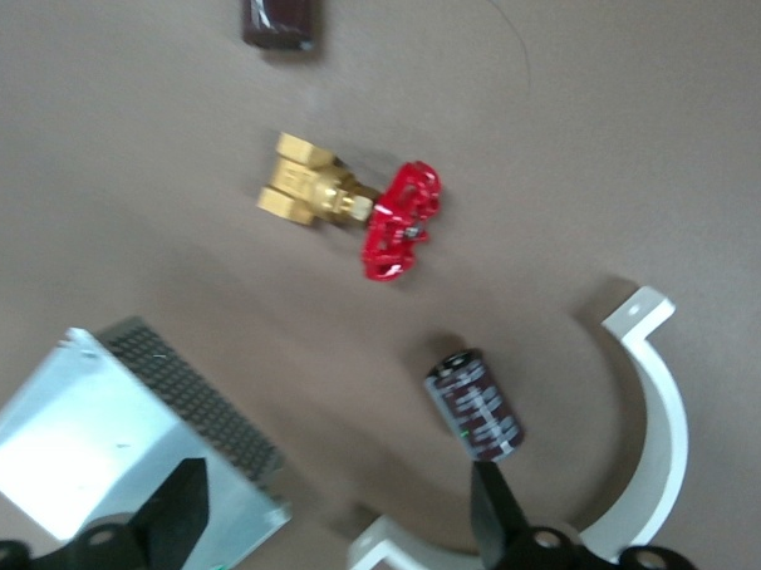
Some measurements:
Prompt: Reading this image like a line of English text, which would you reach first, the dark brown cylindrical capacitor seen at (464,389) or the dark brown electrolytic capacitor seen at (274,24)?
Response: the dark brown electrolytic capacitor

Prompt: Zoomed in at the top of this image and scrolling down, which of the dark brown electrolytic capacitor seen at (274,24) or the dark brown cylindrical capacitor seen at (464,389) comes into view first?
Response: the dark brown electrolytic capacitor

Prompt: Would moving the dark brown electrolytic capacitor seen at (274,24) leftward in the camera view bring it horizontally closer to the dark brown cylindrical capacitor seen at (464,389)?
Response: no

